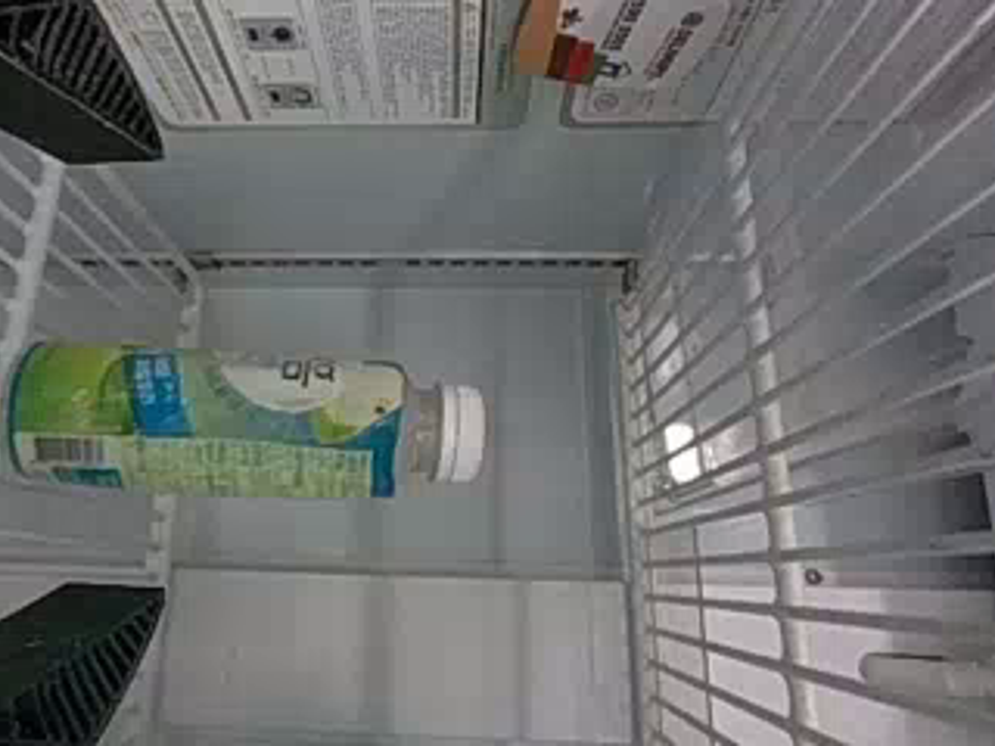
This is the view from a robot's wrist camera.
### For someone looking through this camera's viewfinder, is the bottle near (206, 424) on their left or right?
left

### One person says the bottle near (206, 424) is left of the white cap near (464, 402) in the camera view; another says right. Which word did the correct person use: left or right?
left

